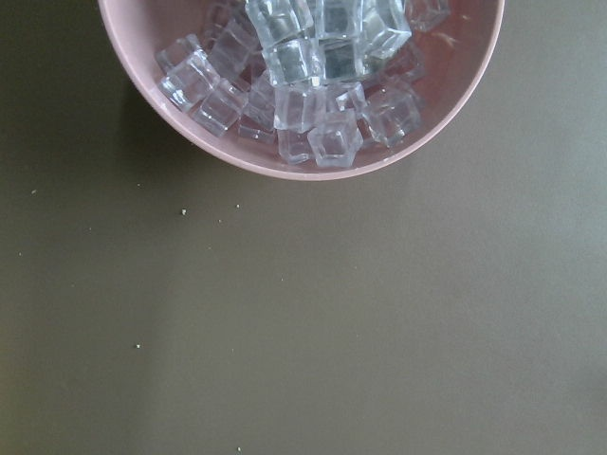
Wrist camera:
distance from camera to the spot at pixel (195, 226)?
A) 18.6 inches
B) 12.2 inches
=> B
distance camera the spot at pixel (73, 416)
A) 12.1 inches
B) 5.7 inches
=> A
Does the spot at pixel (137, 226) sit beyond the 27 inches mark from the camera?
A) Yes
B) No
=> B
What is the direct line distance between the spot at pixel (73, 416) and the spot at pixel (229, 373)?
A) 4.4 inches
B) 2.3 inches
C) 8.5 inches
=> A
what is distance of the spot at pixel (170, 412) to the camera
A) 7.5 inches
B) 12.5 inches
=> B
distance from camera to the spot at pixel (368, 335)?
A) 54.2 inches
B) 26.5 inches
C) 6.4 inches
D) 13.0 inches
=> D
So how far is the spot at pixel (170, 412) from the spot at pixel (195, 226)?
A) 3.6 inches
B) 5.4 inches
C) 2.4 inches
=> B
